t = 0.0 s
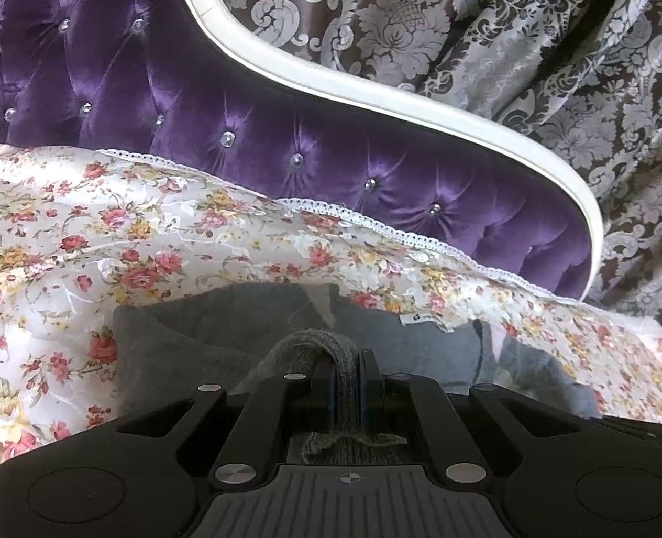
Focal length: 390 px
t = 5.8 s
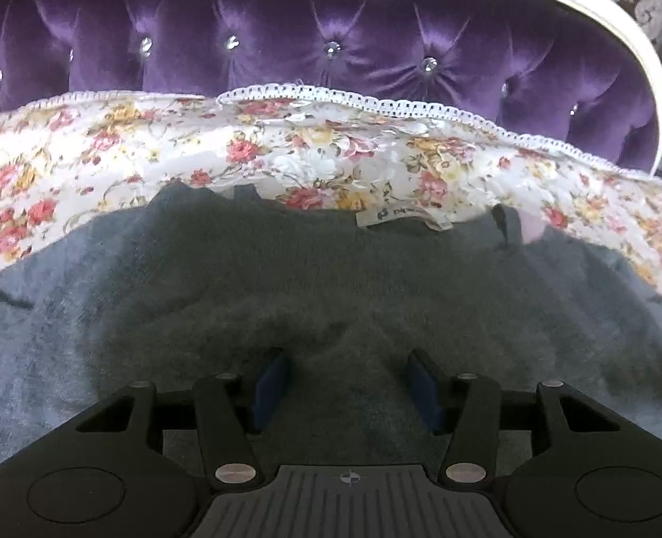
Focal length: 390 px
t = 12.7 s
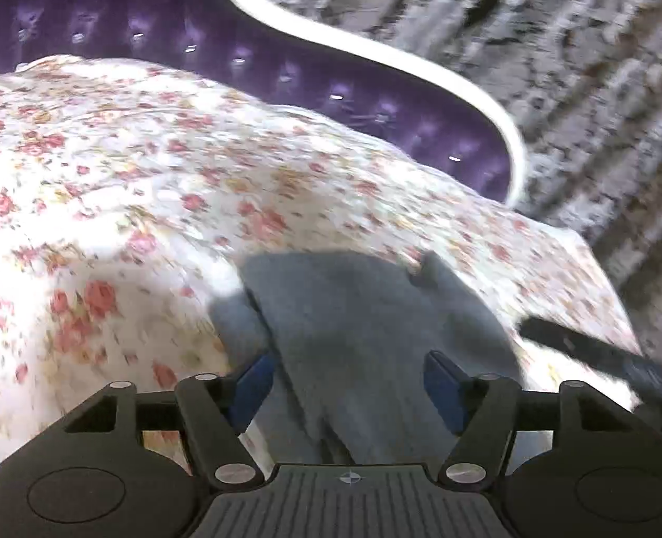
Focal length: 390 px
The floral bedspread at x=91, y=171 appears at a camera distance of 29.1 cm.
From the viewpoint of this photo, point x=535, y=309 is 49.1 cm away.
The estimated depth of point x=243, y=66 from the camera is 60.3 cm.
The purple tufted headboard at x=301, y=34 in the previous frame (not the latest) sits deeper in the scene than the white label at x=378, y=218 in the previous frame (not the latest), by 8.6 cm.
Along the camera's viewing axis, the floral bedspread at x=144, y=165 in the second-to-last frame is 23.7 cm out.
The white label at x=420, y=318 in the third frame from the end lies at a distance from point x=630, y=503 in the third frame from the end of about 30.9 cm.
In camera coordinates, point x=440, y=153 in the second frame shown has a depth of 27.4 cm.
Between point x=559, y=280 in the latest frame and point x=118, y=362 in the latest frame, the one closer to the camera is point x=118, y=362 in the latest frame.
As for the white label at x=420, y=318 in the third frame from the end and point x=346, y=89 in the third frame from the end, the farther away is point x=346, y=89 in the third frame from the end.
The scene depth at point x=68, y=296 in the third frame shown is 20.6 cm.
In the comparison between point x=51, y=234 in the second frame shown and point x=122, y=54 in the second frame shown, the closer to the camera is point x=51, y=234 in the second frame shown.
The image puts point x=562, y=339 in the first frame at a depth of 45.3 cm.
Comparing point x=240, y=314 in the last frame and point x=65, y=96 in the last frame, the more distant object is point x=65, y=96 in the last frame.
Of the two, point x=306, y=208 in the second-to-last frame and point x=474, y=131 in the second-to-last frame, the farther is point x=474, y=131 in the second-to-last frame.
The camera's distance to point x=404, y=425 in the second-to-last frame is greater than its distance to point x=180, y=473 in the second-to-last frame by 6.2 cm.
